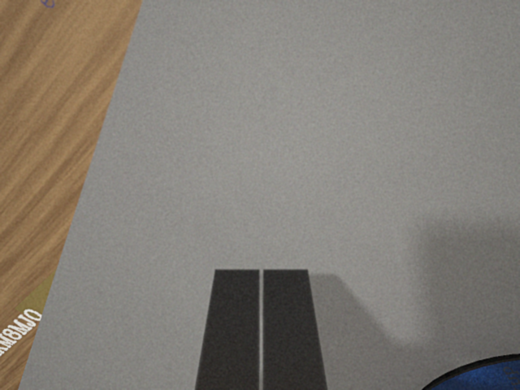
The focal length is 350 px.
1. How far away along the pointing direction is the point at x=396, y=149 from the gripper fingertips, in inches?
0.5in
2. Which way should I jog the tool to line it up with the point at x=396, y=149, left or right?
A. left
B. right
B. right
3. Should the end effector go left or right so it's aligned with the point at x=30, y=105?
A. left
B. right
A. left
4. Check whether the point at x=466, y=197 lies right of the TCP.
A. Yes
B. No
A. Yes
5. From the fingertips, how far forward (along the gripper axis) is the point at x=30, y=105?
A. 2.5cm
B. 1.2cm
B. 1.2cm
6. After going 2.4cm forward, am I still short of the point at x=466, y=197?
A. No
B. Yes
A. No
